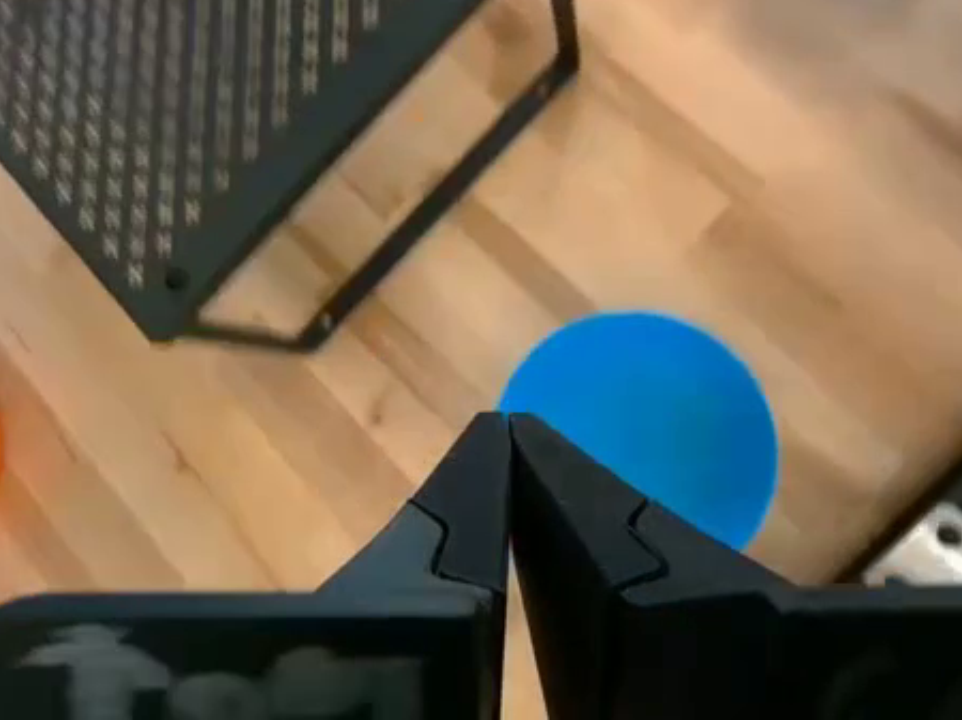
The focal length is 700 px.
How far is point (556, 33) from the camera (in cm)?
33.4
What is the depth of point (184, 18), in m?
0.27
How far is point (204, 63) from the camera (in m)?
0.26
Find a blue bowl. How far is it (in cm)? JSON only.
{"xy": [661, 426], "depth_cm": 33.7}
